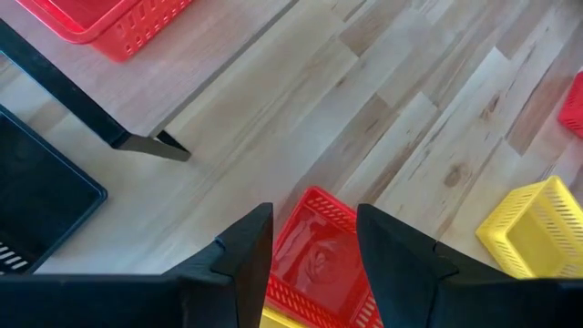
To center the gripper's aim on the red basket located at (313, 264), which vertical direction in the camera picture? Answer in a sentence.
The gripper, to aim squarely at the red basket located at (313, 264), must move in the image down.
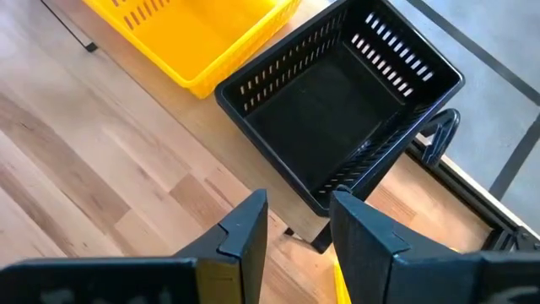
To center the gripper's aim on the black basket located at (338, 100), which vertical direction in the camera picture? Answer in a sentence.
The gripper, to aim squarely at the black basket located at (338, 100), must move in the image up.
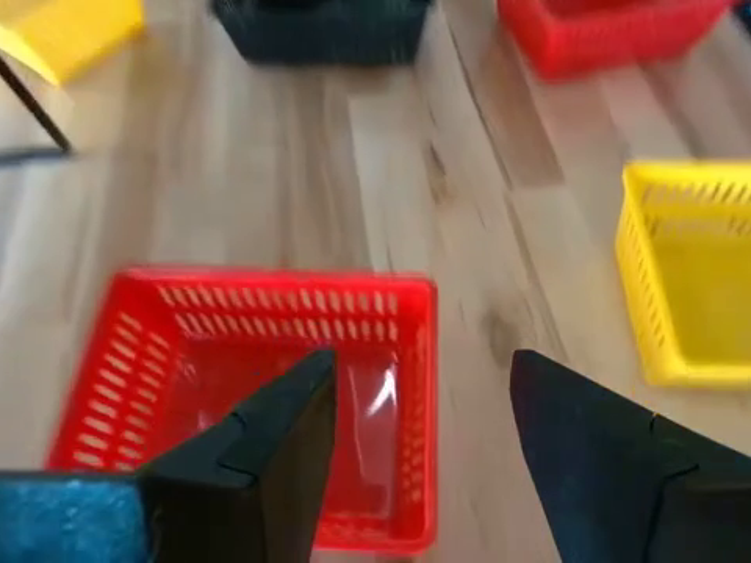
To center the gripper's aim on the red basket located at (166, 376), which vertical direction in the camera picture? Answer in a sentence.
The gripper, to aim squarely at the red basket located at (166, 376), must move in the image down.
